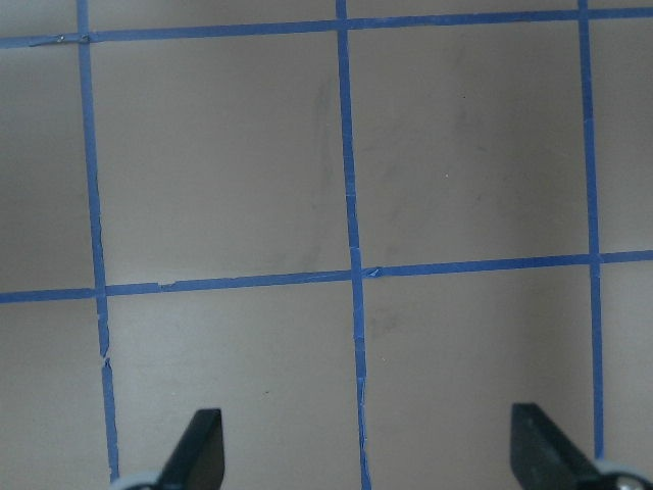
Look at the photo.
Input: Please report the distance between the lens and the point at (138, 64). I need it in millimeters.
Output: About 438 mm
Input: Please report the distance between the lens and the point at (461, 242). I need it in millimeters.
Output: About 457 mm
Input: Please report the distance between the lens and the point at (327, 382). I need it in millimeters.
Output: About 458 mm
